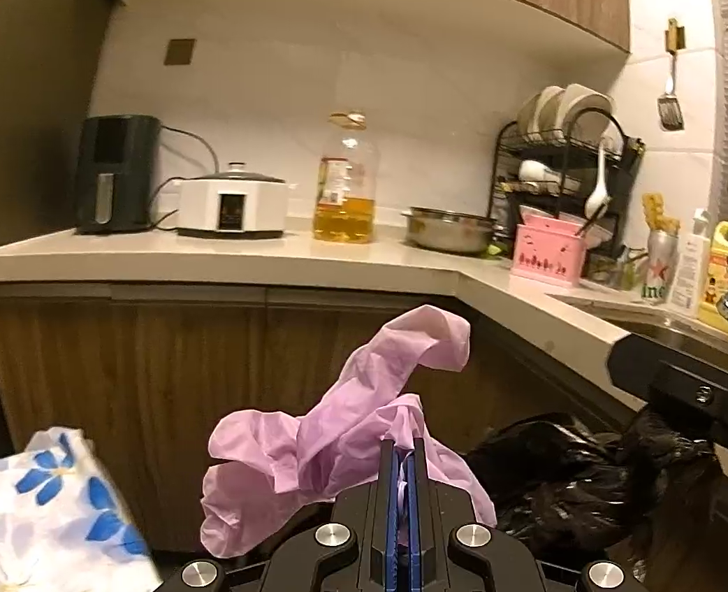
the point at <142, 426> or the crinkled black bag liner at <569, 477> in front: the crinkled black bag liner at <569, 477>
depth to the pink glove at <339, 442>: 12.0 cm
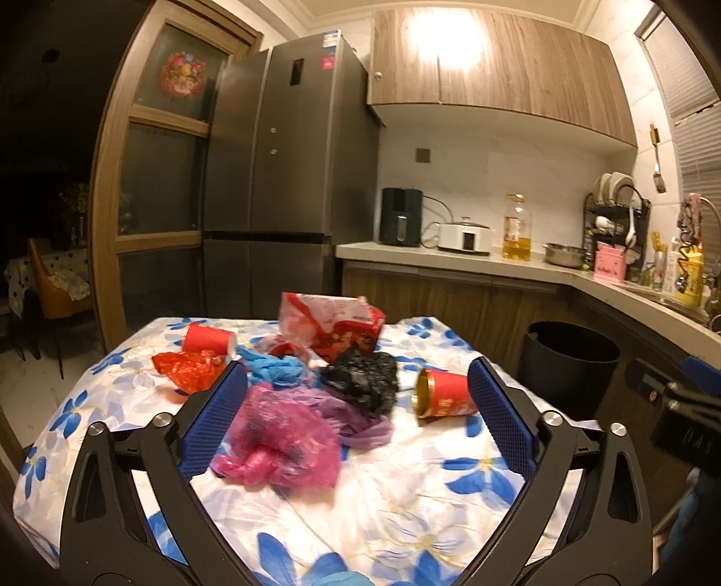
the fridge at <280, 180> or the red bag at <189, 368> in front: the red bag
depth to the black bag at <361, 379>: 29.1 cm
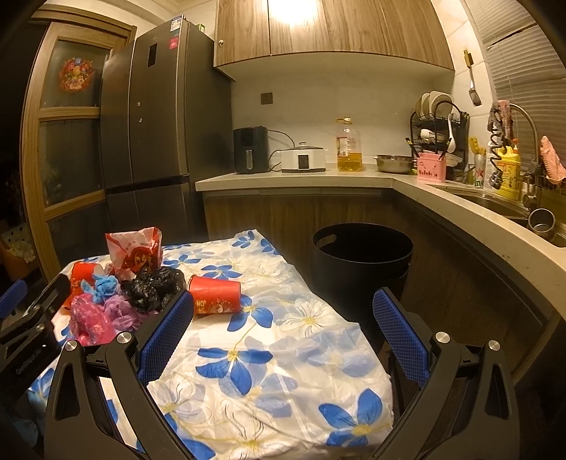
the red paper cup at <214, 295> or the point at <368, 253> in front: the red paper cup at <214, 295>
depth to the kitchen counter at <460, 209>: 35.7 cm
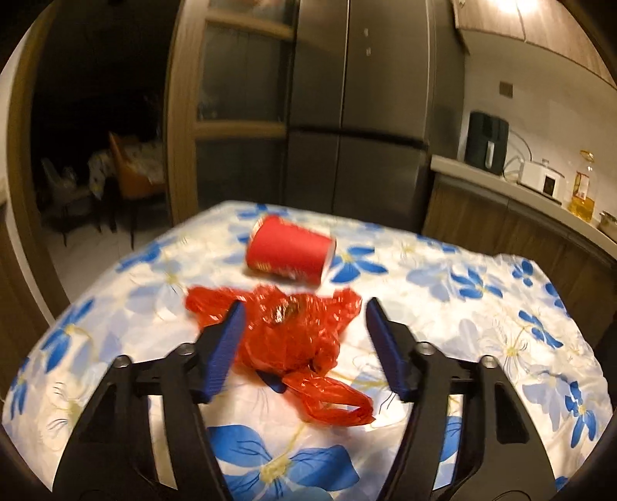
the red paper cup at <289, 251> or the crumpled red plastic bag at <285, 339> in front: the crumpled red plastic bag
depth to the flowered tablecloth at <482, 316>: 22.0 cm
